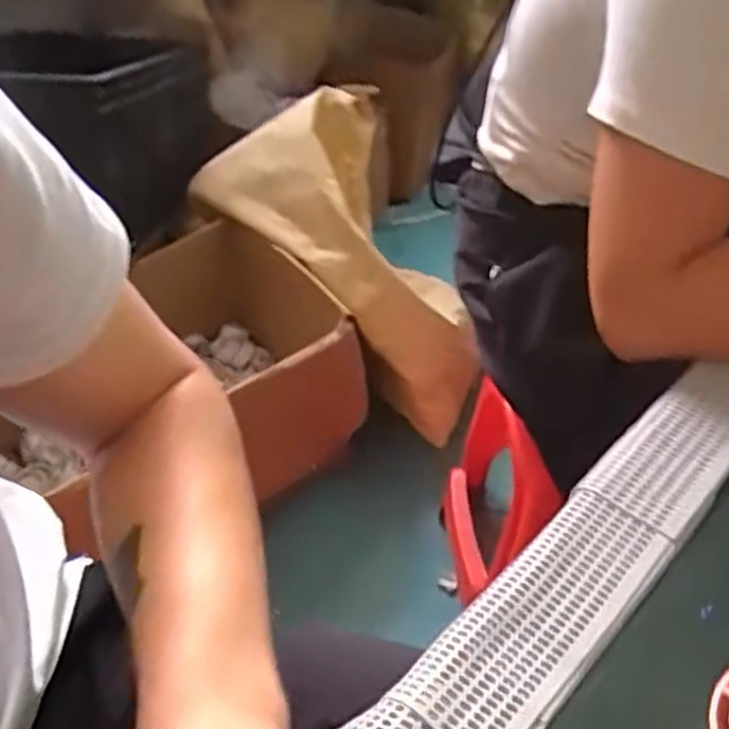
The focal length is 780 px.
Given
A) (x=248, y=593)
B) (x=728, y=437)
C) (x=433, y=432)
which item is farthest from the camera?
(x=433, y=432)

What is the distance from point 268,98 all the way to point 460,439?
0.863 metres

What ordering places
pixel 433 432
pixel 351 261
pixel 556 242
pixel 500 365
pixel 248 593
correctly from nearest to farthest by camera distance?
pixel 248 593, pixel 556 242, pixel 500 365, pixel 351 261, pixel 433 432

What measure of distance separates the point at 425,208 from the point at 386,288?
26.17 inches

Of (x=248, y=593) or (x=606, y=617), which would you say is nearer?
(x=248, y=593)

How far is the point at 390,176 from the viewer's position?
6.132 ft

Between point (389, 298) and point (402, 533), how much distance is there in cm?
39.6

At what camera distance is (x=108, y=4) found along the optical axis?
141.5 centimetres

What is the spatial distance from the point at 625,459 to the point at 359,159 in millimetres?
935

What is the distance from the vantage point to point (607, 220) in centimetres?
52.5

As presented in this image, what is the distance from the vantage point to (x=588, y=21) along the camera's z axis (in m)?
0.510

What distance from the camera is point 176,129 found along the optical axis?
140.8 cm

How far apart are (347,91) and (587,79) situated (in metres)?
0.765

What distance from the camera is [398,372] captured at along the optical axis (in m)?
1.284

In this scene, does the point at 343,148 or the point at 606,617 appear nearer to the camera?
the point at 606,617

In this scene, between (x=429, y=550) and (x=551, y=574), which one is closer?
(x=551, y=574)

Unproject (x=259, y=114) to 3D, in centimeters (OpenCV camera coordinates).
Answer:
(-22.4, -53.1, 166.1)

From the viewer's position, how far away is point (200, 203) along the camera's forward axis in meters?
1.447

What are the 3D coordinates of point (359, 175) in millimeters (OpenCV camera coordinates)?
(-8, -313, 1292)

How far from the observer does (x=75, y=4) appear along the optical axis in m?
1.427

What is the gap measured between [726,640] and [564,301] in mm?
321

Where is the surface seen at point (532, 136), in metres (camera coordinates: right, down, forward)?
(0.146, -0.199, 0.680)

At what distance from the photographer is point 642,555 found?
1.344 ft
